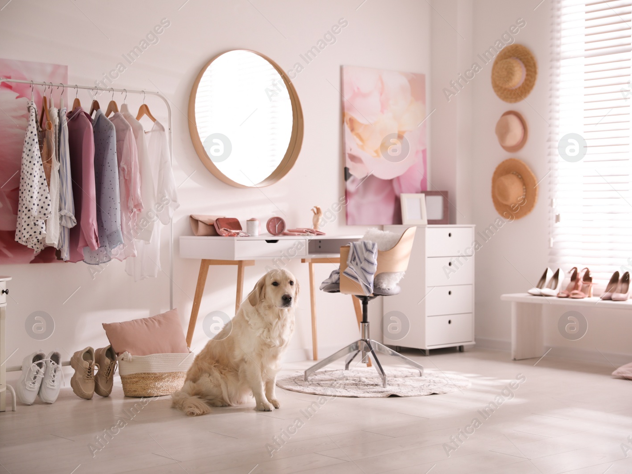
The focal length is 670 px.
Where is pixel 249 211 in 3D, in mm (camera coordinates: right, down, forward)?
(-467, -182, 4705)

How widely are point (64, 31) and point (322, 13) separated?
199 centimetres

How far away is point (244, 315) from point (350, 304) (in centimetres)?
203

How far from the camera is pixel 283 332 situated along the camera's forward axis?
3.32m

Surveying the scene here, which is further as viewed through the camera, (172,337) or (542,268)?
(542,268)

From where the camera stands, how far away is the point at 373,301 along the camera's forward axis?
538 centimetres

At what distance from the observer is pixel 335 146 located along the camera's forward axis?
5171 millimetres

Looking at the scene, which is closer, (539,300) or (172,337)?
(172,337)

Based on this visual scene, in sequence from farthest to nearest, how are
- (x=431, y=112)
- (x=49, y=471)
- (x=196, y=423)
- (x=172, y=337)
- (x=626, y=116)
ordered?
(x=431, y=112) → (x=626, y=116) → (x=172, y=337) → (x=196, y=423) → (x=49, y=471)

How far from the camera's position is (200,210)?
14.7 ft

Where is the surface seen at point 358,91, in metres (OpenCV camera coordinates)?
(0.33, -1.15, 5.26)

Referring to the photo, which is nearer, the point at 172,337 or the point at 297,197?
the point at 172,337

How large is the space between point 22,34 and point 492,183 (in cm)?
359

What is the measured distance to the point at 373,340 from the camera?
420 cm

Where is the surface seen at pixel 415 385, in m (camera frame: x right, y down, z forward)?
(0.58, 0.86, 3.89)

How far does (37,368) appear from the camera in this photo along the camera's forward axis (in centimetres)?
351

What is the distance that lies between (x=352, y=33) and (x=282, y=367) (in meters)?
2.64

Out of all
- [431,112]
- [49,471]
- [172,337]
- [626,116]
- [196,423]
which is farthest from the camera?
[431,112]

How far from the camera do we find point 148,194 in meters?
3.85

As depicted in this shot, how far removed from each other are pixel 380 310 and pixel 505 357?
1.03 metres

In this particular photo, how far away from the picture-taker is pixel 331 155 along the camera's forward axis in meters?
5.15

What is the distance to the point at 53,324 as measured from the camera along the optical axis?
387 cm

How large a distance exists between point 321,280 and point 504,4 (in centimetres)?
265
